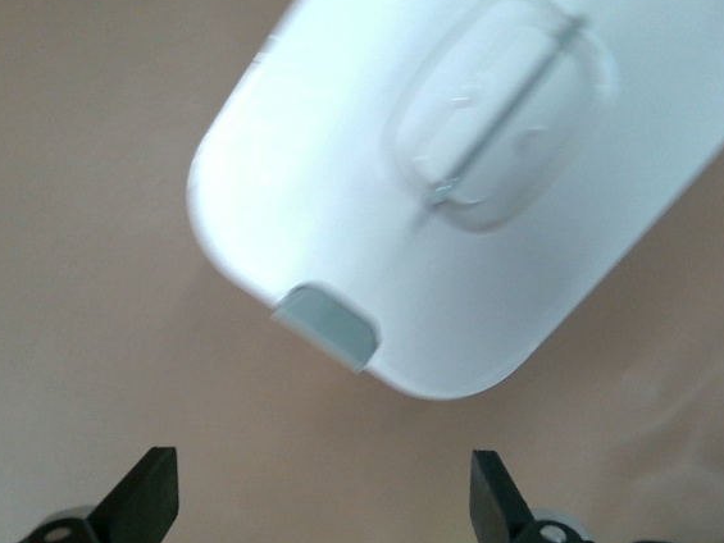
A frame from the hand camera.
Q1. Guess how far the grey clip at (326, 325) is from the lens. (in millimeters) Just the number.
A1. 297

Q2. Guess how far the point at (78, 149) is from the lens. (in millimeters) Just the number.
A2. 383

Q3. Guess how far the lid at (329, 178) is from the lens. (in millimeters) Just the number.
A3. 285

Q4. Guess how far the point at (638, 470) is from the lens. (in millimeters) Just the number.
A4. 543

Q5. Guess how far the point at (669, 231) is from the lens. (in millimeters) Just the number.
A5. 459

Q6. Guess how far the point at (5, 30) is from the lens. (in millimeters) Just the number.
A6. 354

